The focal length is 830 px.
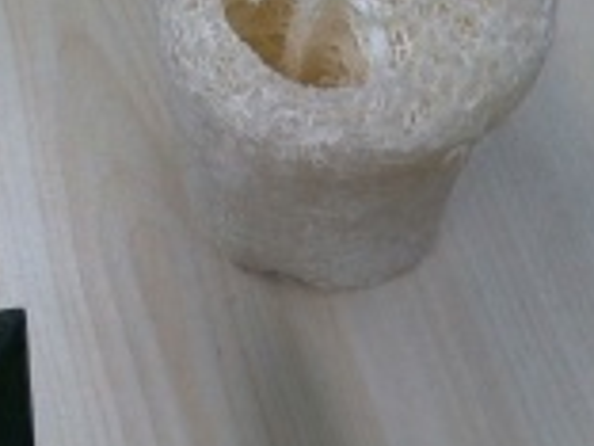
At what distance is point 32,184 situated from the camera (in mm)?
192

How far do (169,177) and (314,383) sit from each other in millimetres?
58

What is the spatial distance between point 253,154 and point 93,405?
0.084 meters

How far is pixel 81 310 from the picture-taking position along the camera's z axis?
184mm

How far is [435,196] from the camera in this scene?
0.510ft

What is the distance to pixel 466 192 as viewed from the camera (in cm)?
19.4

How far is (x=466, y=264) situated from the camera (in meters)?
0.189

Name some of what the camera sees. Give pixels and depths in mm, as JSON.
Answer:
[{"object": "loofah", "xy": [352, 47], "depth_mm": 123}]

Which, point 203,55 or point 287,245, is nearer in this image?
point 203,55

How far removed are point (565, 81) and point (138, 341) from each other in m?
0.117

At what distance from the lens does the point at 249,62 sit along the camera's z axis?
117 mm

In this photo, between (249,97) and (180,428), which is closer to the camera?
(249,97)

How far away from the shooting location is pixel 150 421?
0.177 meters

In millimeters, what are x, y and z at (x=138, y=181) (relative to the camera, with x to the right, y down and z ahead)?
(-37, -10, 193)

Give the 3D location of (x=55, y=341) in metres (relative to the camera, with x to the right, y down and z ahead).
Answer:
(-0.054, 0.027, 0.182)

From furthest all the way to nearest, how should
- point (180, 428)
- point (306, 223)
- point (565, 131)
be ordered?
point (565, 131) → point (180, 428) → point (306, 223)

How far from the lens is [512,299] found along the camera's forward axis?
0.187m

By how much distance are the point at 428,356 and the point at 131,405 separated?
6.6 centimetres
